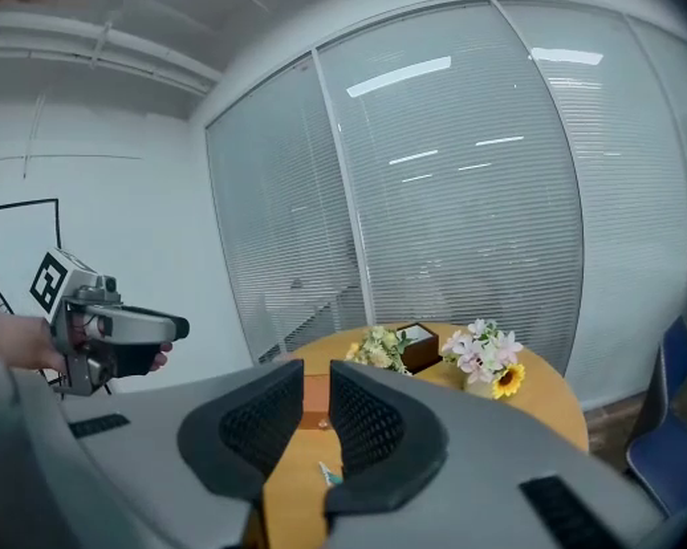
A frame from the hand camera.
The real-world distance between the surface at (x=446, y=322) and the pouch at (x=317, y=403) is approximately seventy-five centimetres.
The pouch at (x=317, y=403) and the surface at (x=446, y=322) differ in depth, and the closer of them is the pouch at (x=317, y=403).
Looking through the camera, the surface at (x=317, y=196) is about one hundred five centimetres away.
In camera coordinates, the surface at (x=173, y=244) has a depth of one hundred nineteen centimetres.
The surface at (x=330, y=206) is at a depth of one hundred three centimetres.
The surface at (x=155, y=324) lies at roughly fifteen centimetres from the camera.
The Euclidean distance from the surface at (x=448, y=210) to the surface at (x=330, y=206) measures fifty-eight centimetres.
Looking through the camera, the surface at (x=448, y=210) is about eighty-three centimetres away.
